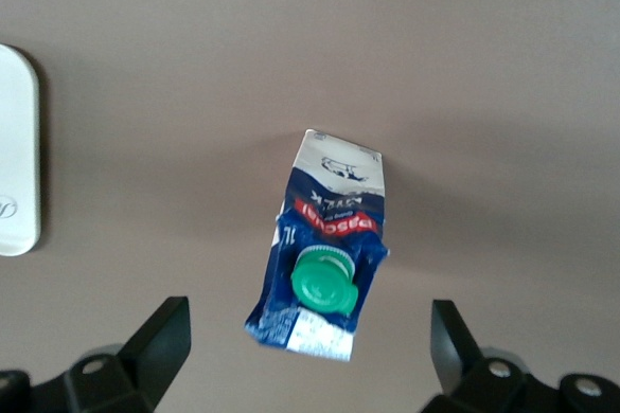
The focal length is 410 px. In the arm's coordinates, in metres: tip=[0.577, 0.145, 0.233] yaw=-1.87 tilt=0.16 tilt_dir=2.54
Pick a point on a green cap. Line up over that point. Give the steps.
Green cap: at (323, 272)
Where the gripper would land: (324, 251)
Gap right in the picture ≈ 0.000 m
Gap up in the picture ≈ -0.006 m
Picture right, in the arm's axes = (cos(yaw), sin(yaw)) = (cos(-1.87), sin(-1.87)) = (-0.295, -0.956)
Picture up, in the arm's axes = (-sin(yaw), cos(yaw)) = (0.956, -0.295)
Move = gap right × picture right + gap up × picture up = 0.000 × (-0.295, -0.956) + (-0.006) × (0.956, -0.295) = (-0.006, 0.002) m
Goal = tip + move = (0.577, 0.145) + (-0.006, 0.002) = (0.571, 0.147) m
Length of the move = √((-0.006)² + 0.002²) = 0.006 m
Lined up already (within 0.02 m)? 0.006 < 0.02, so yes
